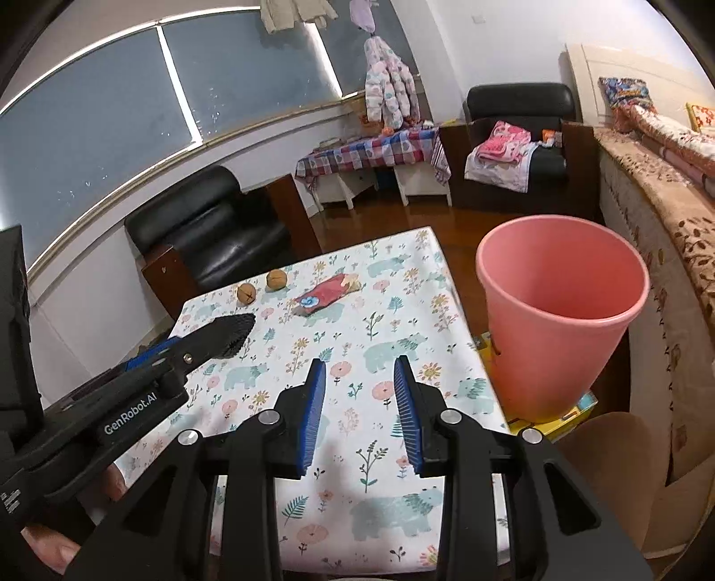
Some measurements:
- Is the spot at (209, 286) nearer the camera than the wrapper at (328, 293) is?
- Nope
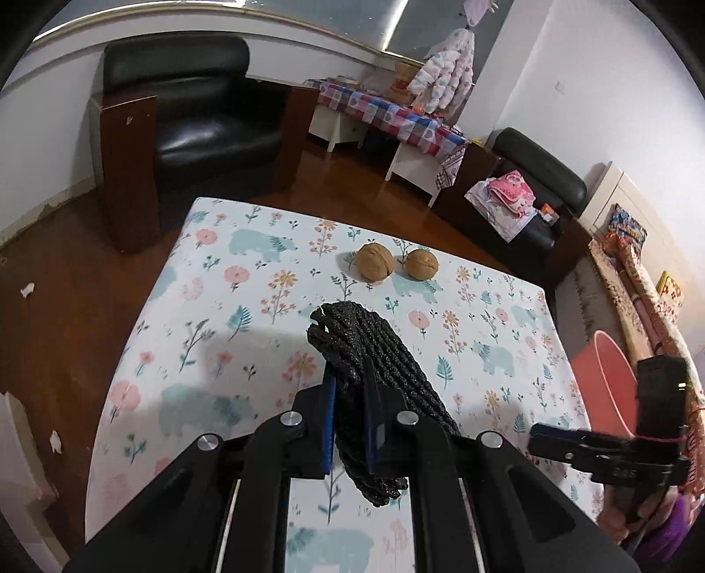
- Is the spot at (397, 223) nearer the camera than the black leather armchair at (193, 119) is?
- Nope
